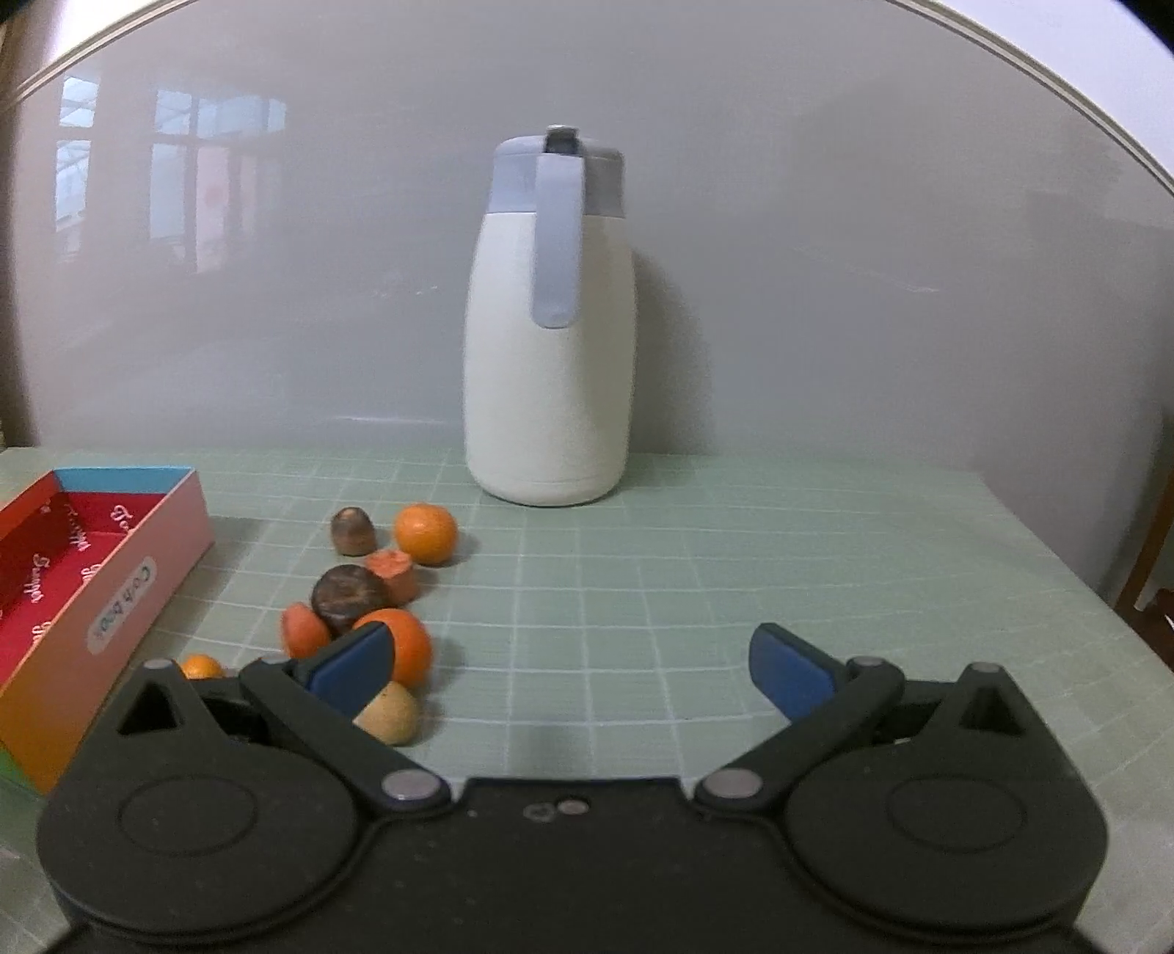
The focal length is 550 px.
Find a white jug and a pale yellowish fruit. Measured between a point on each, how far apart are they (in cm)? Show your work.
White jug: at (549, 366), depth: about 36.0 cm
Pale yellowish fruit: at (388, 714), depth: about 20.3 cm
Gap in the image plane: about 18.6 cm
Depth gap = 36.0 - 20.3 = 15.7 cm
Distance = sqrt(gap in the image plane^2 + depth gap^2) = sqrt(18.6^2 + 15.7^2) = 24.3 cm
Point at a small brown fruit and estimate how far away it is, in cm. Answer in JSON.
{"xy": [352, 529], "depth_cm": 33.3}
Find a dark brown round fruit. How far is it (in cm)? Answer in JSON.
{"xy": [348, 596], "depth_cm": 26.7}
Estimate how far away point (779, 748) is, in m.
0.062
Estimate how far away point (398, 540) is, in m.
0.326
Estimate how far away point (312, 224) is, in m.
0.431
